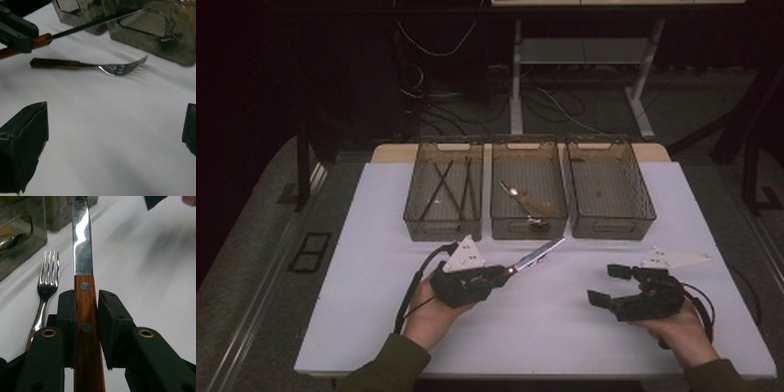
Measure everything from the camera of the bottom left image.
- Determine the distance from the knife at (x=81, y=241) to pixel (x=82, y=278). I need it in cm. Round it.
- About 4 cm, straight-line.
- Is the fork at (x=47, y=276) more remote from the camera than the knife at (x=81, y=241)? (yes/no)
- Yes
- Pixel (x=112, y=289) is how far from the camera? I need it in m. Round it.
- The depth is 0.22 m.
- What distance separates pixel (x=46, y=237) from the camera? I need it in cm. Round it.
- The camera is 25 cm from pixel (x=46, y=237).
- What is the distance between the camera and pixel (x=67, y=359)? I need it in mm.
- I'd estimate 75 mm.
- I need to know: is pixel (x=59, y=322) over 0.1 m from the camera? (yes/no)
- No
